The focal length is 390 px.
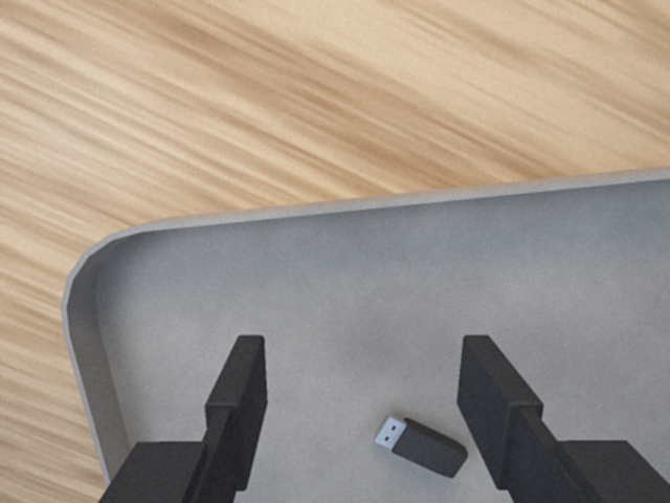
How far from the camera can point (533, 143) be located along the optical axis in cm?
15.4

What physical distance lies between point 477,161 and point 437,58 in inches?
1.66

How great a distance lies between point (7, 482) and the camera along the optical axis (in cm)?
19.7

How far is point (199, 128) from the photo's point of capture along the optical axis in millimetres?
156

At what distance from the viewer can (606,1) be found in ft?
0.468

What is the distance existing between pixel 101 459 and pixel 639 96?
26.2 centimetres

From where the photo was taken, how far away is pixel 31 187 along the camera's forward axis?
0.535 feet

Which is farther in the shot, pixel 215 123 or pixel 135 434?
pixel 135 434

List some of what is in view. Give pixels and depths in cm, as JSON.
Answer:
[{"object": "plug", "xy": [422, 445], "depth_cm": 17.4}, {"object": "tray", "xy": [382, 326], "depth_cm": 17.0}]

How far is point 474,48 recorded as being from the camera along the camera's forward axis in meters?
0.147

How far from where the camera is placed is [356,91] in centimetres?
15.2

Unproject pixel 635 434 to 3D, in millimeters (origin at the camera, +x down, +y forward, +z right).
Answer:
(83, 180, 137)

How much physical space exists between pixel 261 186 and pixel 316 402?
0.100 m

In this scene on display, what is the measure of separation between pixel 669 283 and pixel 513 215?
7.3 cm

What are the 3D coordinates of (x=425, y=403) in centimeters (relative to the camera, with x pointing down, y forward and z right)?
(6.9, 17.8, 4.1)

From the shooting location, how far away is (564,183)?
13.7cm

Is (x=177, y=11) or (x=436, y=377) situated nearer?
(x=177, y=11)
